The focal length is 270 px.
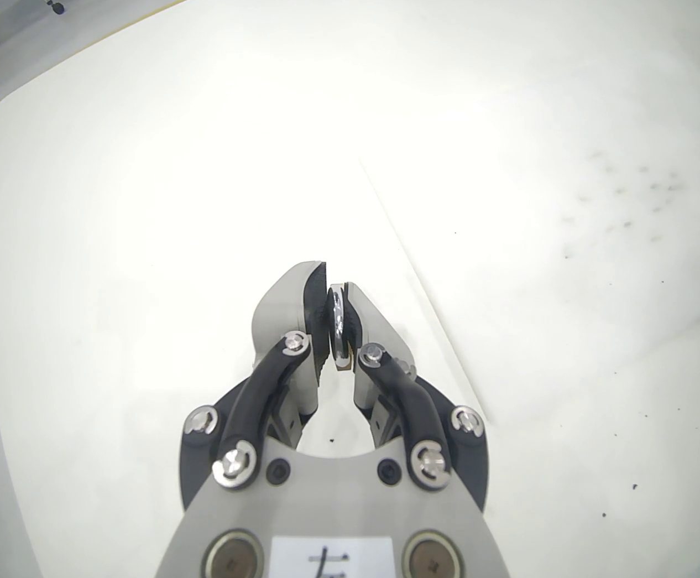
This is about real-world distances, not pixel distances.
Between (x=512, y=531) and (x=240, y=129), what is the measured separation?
0.316m

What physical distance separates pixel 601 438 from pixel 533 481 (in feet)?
0.164

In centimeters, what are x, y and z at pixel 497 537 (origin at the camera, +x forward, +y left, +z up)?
(14.3, -8.5, -14.3)

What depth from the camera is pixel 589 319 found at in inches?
6.38

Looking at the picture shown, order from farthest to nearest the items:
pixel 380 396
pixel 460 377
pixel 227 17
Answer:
pixel 227 17 → pixel 460 377 → pixel 380 396

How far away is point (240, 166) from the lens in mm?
184

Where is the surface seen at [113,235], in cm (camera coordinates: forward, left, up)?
(17.8, 17.2, 3.9)

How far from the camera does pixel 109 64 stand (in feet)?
0.675

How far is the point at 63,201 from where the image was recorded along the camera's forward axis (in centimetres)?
18.3

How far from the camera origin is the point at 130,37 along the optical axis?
0.691 ft

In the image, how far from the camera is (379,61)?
0.198 metres

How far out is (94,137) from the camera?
19.3 cm

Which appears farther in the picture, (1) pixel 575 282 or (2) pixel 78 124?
(2) pixel 78 124

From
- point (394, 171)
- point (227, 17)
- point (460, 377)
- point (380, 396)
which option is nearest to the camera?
point (380, 396)

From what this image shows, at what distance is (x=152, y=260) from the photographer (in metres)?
0.174

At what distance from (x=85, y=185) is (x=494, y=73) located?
0.328m

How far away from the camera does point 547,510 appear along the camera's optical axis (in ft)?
0.478

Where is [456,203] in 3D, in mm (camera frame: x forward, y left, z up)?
(176, -71, 57)

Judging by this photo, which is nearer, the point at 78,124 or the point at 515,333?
the point at 515,333

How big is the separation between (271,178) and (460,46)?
184 mm

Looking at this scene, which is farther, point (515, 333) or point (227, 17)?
point (227, 17)

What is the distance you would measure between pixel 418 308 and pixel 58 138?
324 millimetres

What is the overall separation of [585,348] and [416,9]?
290mm
